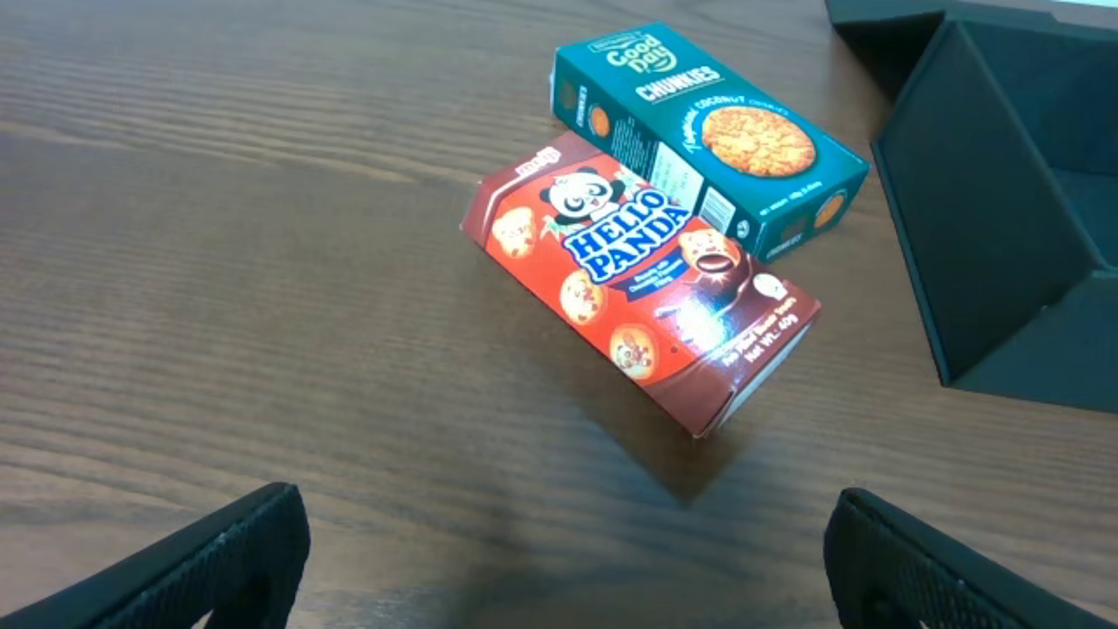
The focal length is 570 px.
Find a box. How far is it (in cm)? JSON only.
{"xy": [654, 285], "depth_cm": 21.6}
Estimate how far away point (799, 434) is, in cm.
22.8
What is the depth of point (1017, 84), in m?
0.310
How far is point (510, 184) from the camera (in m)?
0.246
